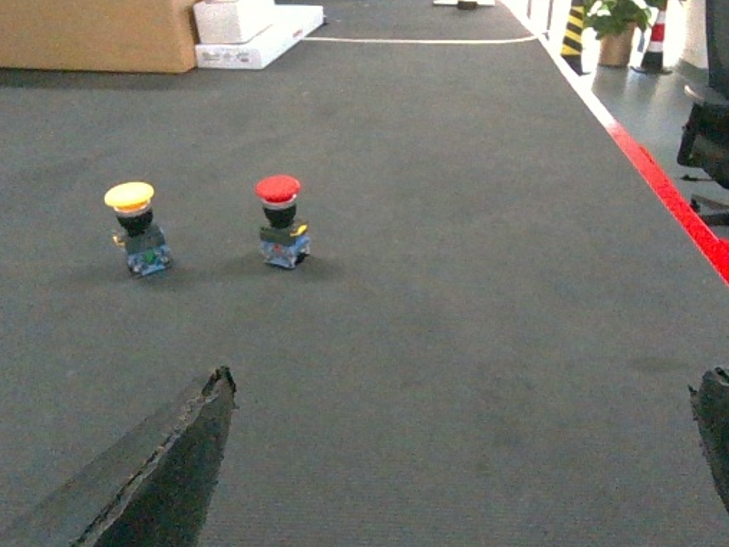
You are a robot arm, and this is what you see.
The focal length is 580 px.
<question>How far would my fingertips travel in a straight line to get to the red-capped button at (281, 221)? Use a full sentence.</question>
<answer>The red-capped button at (281, 221) sits 43.2 centimetres from the gripper's fingertips.</answer>
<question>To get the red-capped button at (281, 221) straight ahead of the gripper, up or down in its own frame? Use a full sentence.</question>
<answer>For pointing at the red-capped button at (281, 221), the required vertical shift in the gripper's own frame is down.</answer>
